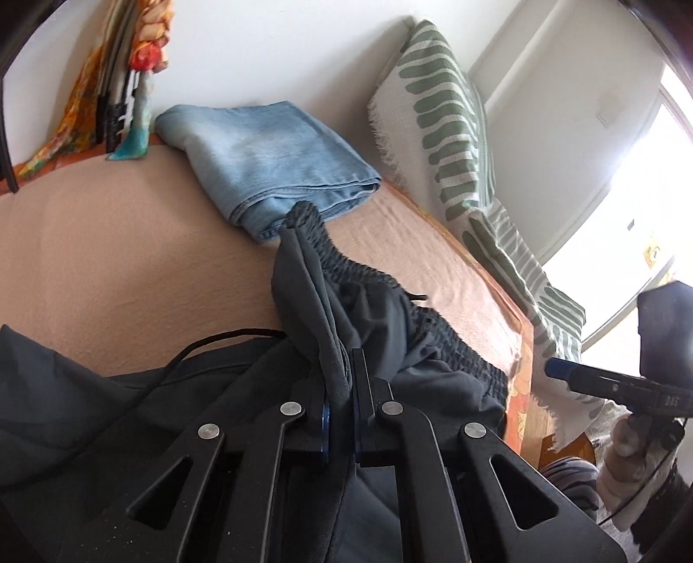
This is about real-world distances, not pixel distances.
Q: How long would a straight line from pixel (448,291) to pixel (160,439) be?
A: 33.9 centimeters
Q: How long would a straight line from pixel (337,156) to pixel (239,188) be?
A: 18.1 centimeters
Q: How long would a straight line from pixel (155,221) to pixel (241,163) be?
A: 10.6 centimeters
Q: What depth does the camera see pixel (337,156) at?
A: 34.0 centimeters
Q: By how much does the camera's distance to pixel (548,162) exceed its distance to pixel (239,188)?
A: 69.0 centimeters
